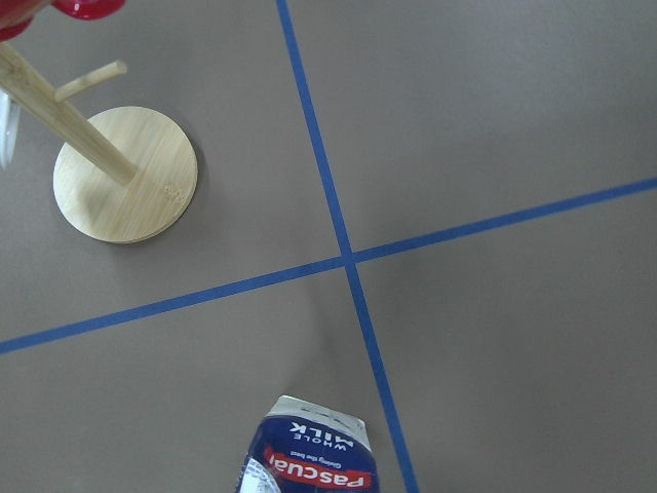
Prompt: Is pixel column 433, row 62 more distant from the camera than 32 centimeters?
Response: yes

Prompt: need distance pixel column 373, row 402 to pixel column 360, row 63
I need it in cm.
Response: 31.2 centimeters

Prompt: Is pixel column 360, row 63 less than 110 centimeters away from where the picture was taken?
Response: yes

